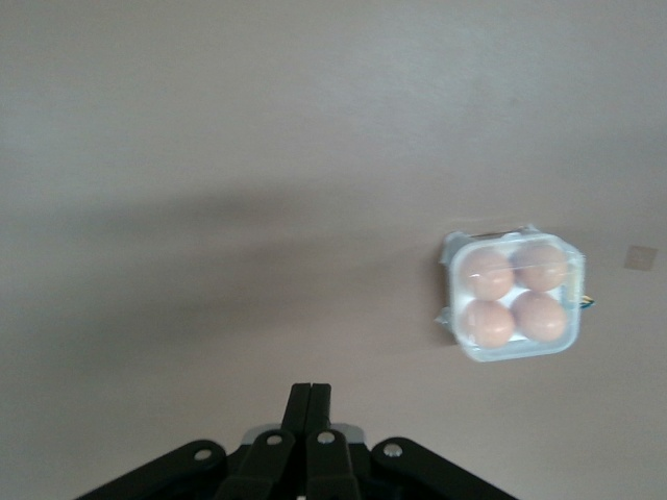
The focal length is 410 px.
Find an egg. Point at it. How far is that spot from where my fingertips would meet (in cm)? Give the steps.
Where the fingertips would meet: at (311, 407), depth ≈ 16.4 cm
Egg: at (485, 271), depth ≈ 32.8 cm
Forward = object depth - fingertip depth = 32.8 - 16.4 = 16.4 cm
Right of the fingertips ≈ 13.1 cm
Down from the fingertips ≈ -4.9 cm
Straight-line distance = √(forward² + right² + down²) = √(16.4² + 13.1² + (-4.9)²) = 21.6 cm
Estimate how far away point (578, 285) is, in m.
0.333
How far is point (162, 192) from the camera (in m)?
0.342
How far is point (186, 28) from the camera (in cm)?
31.1
